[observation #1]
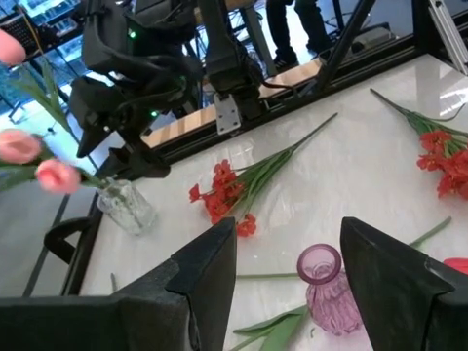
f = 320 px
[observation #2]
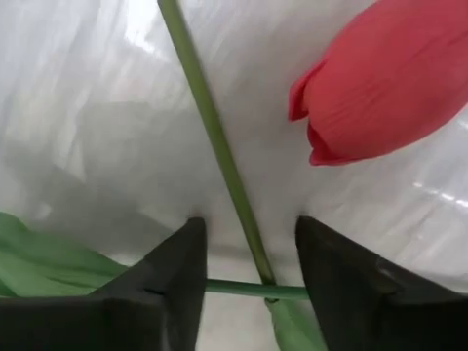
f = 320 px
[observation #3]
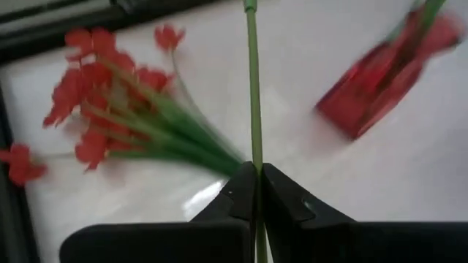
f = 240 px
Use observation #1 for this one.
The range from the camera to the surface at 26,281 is 2156 millimetres.
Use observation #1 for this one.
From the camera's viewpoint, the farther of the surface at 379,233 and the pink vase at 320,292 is the pink vase at 320,292.
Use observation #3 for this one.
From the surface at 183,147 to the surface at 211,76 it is 92 millimetres.
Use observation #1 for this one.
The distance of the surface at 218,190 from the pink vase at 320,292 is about 266 millimetres.
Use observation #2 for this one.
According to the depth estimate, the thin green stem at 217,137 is 92 millimetres from the camera.
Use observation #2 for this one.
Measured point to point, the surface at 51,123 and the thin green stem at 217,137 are 48 millimetres apart.
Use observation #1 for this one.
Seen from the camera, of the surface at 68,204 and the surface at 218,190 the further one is the surface at 68,204.
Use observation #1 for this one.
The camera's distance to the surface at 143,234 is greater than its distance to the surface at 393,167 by 131 millimetres.
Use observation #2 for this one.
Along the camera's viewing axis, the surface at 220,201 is 100 millimetres out.
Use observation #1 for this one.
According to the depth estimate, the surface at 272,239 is 437 millimetres from the camera.
